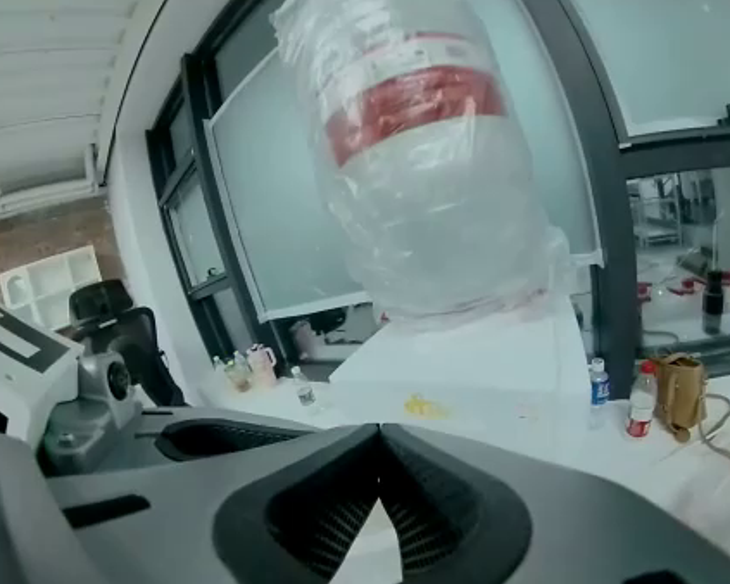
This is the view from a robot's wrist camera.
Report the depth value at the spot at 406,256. 25.8 cm.
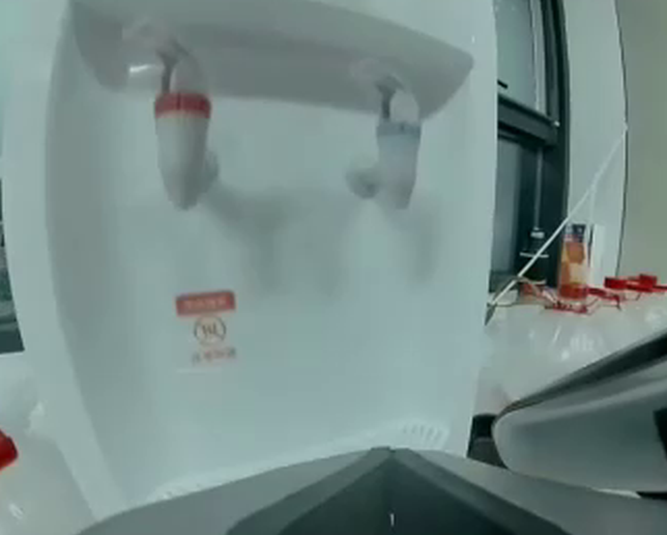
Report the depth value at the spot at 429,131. 20.9 cm.
